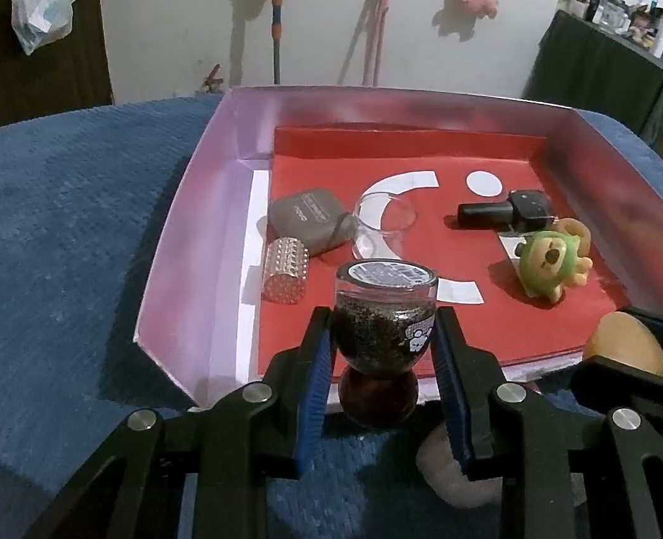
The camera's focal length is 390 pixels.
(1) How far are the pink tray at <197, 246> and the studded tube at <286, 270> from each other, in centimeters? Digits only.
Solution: 5
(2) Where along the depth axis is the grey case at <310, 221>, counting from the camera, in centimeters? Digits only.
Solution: 25
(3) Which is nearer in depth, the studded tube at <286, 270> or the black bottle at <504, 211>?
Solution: studded tube
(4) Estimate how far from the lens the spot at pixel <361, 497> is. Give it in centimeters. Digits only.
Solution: 16
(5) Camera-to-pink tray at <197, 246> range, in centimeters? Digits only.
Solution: 21
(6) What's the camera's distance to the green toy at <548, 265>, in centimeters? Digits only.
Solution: 21
